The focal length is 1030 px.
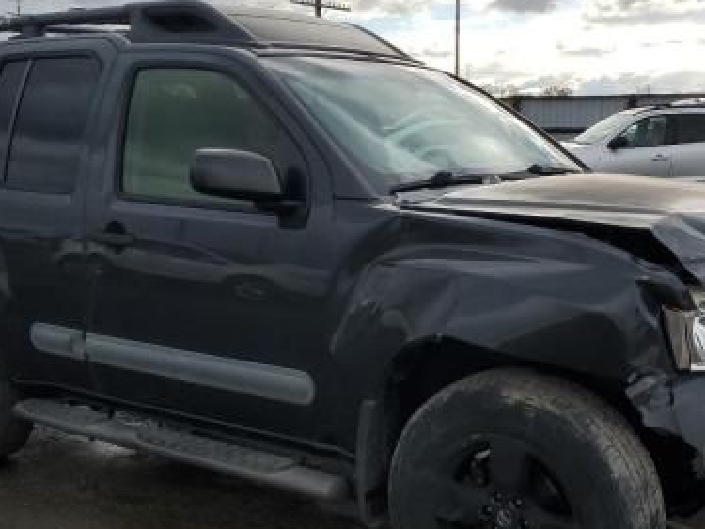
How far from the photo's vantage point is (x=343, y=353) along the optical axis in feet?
11.0

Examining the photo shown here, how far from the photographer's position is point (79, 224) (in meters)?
4.12

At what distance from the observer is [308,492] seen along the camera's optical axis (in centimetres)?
343

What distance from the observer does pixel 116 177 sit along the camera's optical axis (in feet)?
13.3

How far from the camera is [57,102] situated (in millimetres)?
4409

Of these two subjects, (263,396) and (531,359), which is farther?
(263,396)

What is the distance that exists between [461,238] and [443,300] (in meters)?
0.20

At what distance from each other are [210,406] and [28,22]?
2258 mm

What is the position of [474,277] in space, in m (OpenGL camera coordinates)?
(0.36, -0.04, -3.05)

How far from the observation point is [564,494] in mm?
2909

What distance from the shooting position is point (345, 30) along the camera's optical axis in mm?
4610

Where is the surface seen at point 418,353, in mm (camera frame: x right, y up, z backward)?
(209, -282, -3264)

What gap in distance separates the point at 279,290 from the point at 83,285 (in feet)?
3.33

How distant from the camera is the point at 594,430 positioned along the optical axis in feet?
9.33

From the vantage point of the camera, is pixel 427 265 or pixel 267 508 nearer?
pixel 427 265

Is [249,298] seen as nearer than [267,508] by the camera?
Yes

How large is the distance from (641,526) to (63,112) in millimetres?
2872

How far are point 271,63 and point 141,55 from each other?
0.63 m

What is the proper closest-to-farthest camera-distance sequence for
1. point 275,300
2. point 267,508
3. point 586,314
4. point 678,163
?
point 586,314 → point 275,300 → point 267,508 → point 678,163

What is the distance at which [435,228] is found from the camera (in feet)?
10.4

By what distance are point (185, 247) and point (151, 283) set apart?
0.22 m

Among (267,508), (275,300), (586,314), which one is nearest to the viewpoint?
(586,314)

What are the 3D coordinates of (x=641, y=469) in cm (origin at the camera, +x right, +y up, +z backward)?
(81, -57, -284)
